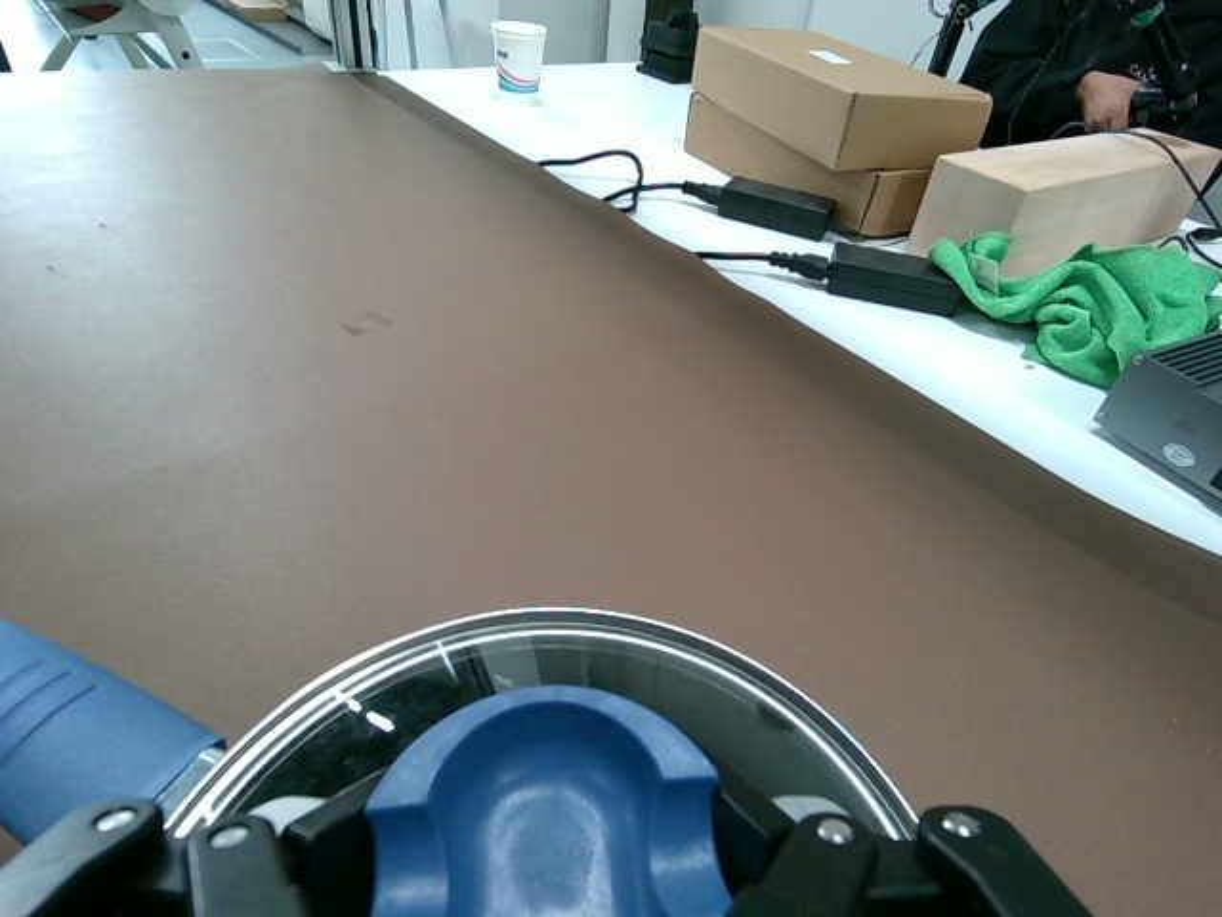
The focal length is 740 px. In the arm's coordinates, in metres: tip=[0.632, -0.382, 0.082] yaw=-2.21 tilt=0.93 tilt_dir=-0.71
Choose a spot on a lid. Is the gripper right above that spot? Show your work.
Lid: at (340, 730)
Spot straight below the gripper: (555, 903)
Offset right in the picture ≈ -0.055 m
Offset up in the picture ≈ 0.010 m
Picture right, in the arm's axes = (cos(yaw), sin(yaw)) = (cos(-2.21), sin(-2.21)) = (-0.597, -0.803)
Picture up, in the arm's axes = (-sin(yaw), cos(yaw)) = (0.803, -0.597)
Move = offset right · picture right + offset up · picture up = -0.055 · (-0.597, -0.803) + 0.010 · (0.803, -0.597) = (0.041, 0.038) m
Target = tip + move = (0.632, -0.382) + (0.041, 0.038) = (0.673, -0.344) m
Distance to move = √(0.041² + 0.038²) = 0.056 m
Lined up (within 0.02 m)? 0.056 ≥ 0.02, so no
